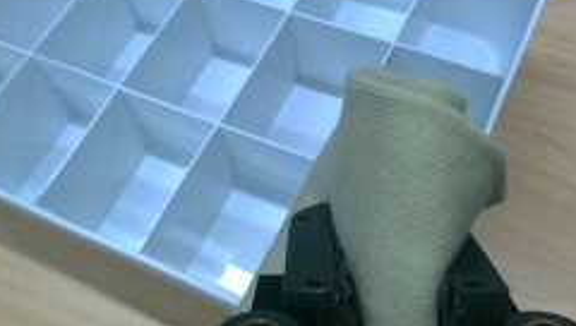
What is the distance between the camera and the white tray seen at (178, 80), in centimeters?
33.2 cm

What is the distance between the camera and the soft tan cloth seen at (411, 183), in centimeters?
7.8 cm

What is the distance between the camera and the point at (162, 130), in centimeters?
30.5 cm

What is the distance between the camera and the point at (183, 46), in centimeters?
32.6 cm

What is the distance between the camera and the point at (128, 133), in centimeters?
30.3 cm

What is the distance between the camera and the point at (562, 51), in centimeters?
32.3 cm

